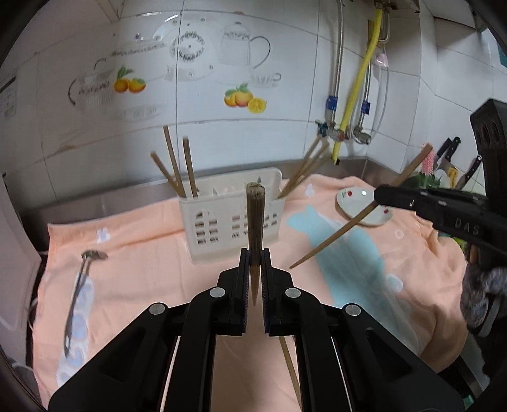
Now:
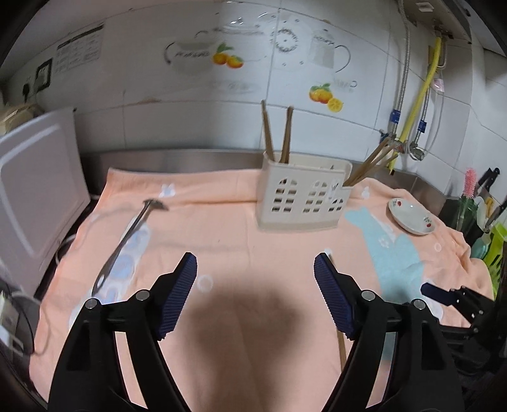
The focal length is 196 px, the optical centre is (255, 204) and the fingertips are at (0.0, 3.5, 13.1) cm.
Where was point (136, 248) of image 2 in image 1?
[85, 306]
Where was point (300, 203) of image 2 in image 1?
[226, 231]
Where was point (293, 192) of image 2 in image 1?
[214, 222]
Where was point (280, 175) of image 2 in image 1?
[194, 210]
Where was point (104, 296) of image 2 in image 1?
[73, 356]
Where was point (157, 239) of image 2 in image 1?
[100, 292]
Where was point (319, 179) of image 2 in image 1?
[238, 204]
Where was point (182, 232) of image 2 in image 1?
[121, 280]
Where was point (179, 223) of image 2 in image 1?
[117, 270]
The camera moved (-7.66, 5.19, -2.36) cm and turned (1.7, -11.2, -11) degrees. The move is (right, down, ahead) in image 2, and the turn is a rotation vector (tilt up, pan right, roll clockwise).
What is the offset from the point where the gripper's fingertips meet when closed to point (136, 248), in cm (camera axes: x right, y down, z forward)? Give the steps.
In image 1: (85, 306)
Lens distortion: too large to triangulate
Depth by eye ≈ 27.2 cm
Right of the camera ≈ -19.4 cm
Down from the camera ≈ 7.2 cm
From the fingertips = (right, down, depth) - fingertips = (-19.4, 7.2, 27.2) - (0.0, 3.5, 13.1) = (-19.4, 3.7, 14.1) cm
Between the fingers? no
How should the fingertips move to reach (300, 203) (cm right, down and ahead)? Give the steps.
In image 1: (226, 231)
Lens distortion: small
Without the rotation = (226, 231) rotated by (-1.7, 11.2, 11) degrees = (259, 234)
Shift in x = 259 - 300 = -41 px
Pixels from centre = 259 - 255 = 4 px
Depth = (focal length × move right - pixels from centre × move ahead) / shift = (196 × (-7.66) - 4 × (-2.36)) / (-41) = (-1501.36 - (-9.44)) / (-41) = -1491.92 / (-41) = 36.4 cm
Right of the camera ≈ 8.5 cm
Down from the camera ≈ -0.2 cm
From the fingertips = (right, down, depth) - fingertips = (8.5, -0.2, 36.4) - (0.0, 3.5, 13.1) = (8.5, -3.7, 23.3) cm
Between the fingers? no
